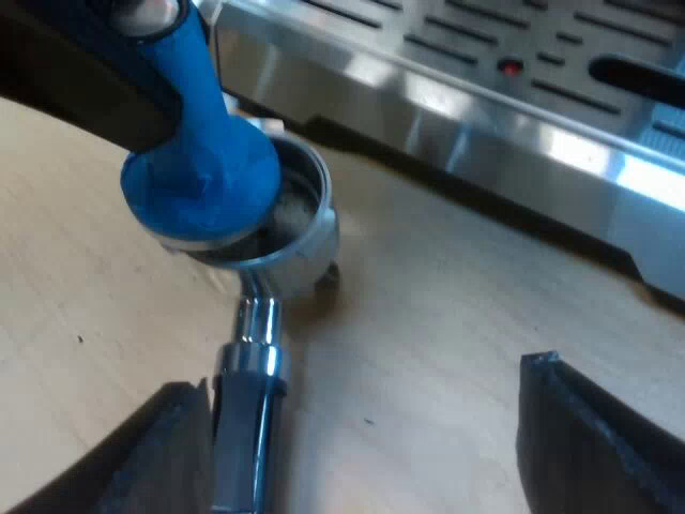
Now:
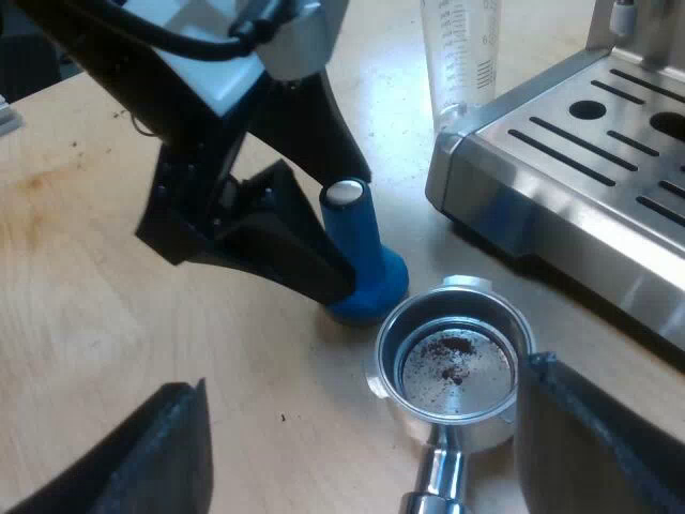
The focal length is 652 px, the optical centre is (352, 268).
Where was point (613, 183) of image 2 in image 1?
[382, 26]
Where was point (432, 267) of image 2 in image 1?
hidden
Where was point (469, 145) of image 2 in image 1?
[232, 10]
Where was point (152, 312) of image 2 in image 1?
out of view
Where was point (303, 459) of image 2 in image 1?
[109, 376]
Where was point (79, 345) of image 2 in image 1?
out of view
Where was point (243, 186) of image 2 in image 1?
out of view
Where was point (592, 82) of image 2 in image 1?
out of view
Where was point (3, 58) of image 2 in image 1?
out of view
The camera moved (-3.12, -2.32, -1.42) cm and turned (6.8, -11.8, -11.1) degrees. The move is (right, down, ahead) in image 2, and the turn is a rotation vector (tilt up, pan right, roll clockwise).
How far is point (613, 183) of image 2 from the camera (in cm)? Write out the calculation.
In image 1: (382, 26)
Lens distortion: small
With the camera's turn undone = (382, 26) rotated by (-6.8, 11.8, 11.1) degrees = (555, 126)
Shift in x = 555 − 613 = -58 px
Pixels from centre = 555 − 352 = 203 px
Depth = (focal length × move right − pixels from centre × move ahead) ÷ shift = (652 × (-3.12) − 203 × (-1.42)) ÷ (-58) = (-2034.24 − (-288.26)) ÷ (-58) = -1745.98 ÷ (-58) = 30.1 cm
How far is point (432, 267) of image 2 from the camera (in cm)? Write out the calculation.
In image 1: hidden, so can't triangulate
Estimated depth ≈ 36.4 cm
